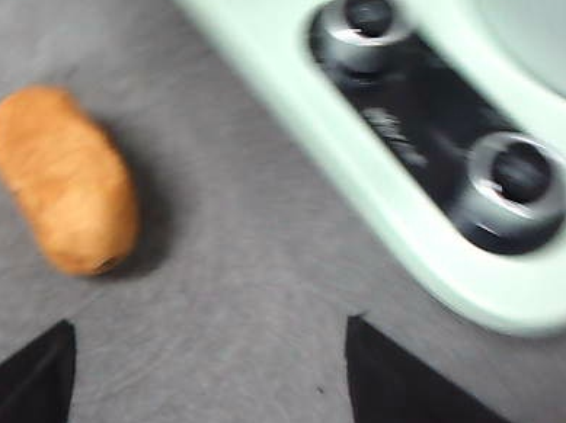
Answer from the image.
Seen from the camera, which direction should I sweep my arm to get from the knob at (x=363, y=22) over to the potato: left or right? Left
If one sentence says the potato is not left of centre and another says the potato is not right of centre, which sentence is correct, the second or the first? The second
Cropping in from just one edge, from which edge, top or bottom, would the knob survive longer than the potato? Bottom
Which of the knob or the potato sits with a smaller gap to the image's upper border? The knob
